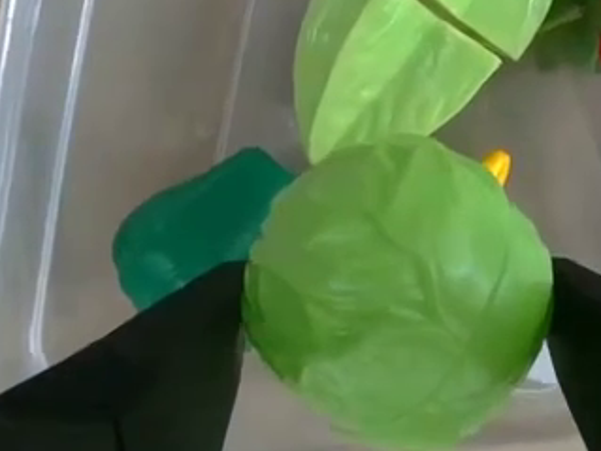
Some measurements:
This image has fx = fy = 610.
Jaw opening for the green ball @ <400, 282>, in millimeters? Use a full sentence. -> Measured across, the green ball @ <400, 282> comes to 45 mm.
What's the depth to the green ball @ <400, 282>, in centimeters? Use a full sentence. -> The distance from the camera to the green ball @ <400, 282> is 8.3 cm.
